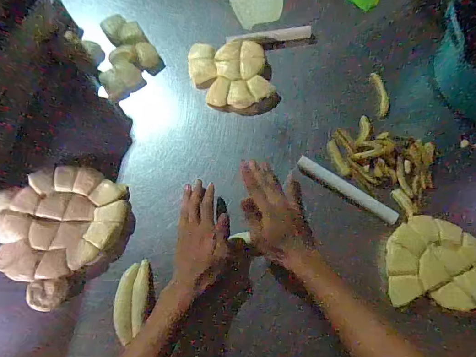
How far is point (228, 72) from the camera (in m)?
0.608
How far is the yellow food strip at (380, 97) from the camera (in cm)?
61.8
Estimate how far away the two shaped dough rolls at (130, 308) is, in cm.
49.7
